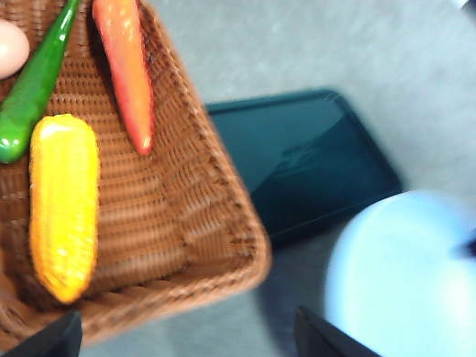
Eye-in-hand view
Sweeping your gaze down the frame from its upper edge, which would you notice first, the corn or the green pepper seen at x=29, y=89?
(A) the corn
(B) the green pepper
-> B
Should the gripper head right in the camera's view if it wants to get sideways closer to the corn?
(A) no
(B) yes
-> A
Scanning this photo from bottom to top, which of the green pepper seen at x=29, y=89 or the corn do you reach last?
(A) the green pepper
(B) the corn
-> A
To bring the green pepper seen at x=29, y=89 and the gripper together by moving only the green pepper seen at x=29, y=89, which way should it go in the camera view: left or right?
(A) left
(B) right
-> B
